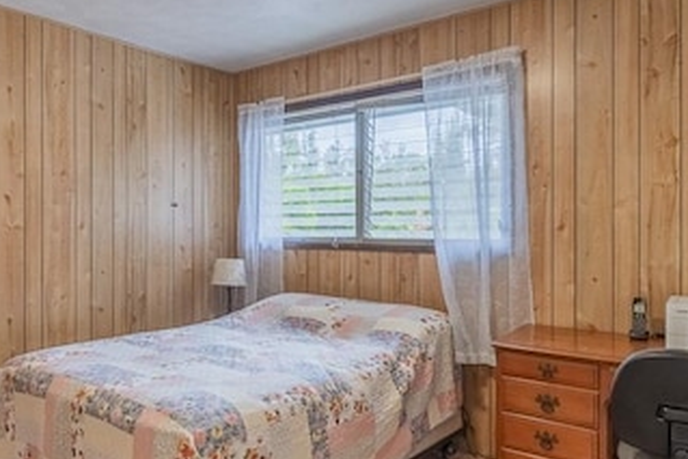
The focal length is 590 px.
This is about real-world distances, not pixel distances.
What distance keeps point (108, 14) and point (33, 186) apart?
102 cm

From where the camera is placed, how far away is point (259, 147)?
403cm

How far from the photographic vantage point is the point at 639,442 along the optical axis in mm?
2179

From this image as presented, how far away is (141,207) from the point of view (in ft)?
11.8

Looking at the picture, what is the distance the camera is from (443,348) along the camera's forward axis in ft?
10.3

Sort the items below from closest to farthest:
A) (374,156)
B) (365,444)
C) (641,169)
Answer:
(365,444), (641,169), (374,156)

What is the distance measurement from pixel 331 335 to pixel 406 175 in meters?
1.06

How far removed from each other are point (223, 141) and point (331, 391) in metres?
2.45

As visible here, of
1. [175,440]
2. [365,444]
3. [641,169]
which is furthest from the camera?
[641,169]

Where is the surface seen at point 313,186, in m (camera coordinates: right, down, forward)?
(-0.23, -0.28, 3.91)

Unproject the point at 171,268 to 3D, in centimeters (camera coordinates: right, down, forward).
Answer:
(-118, 27, 382)

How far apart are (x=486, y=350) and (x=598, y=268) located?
66cm

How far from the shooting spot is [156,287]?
12.2 feet

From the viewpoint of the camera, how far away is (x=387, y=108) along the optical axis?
3.61 metres

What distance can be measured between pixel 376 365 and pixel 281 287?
1.49 m

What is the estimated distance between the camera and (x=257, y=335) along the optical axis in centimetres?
306

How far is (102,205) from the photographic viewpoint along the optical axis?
335 centimetres

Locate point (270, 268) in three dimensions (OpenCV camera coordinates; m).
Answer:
(-0.53, 0.27, 4.00)

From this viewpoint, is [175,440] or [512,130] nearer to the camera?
[175,440]

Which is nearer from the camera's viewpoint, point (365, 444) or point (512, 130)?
point (365, 444)

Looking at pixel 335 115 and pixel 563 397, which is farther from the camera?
pixel 335 115

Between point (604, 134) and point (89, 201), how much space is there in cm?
273

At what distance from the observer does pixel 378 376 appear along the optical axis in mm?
2585
